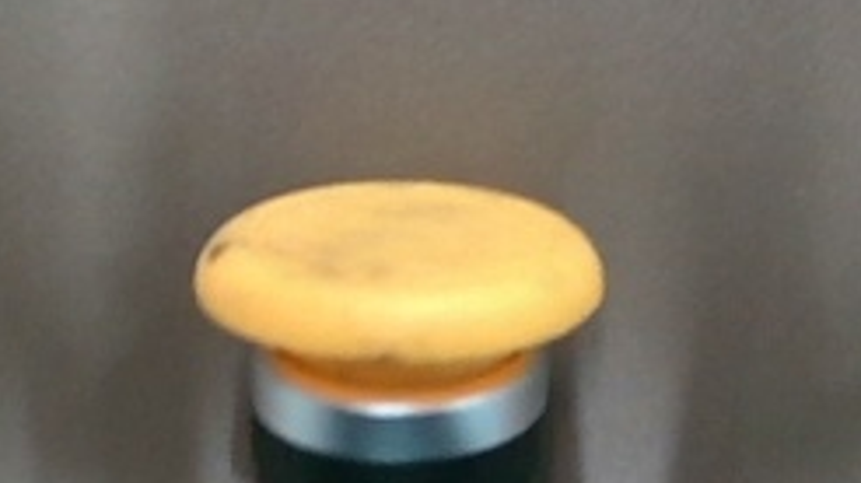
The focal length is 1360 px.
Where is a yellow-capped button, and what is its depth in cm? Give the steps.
Position in the image: (379, 281)
Edges: (197, 285), (600, 285)
Apparent span = 600 - 197 = 403 px
Real span ≈ 3.7 cm
Depth = focal length · real span / apparent span = 1360 · 3.7 / 403 = 12.5 cm
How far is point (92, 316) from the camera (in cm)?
15.1
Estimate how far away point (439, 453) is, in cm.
12.2
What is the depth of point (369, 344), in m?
0.118
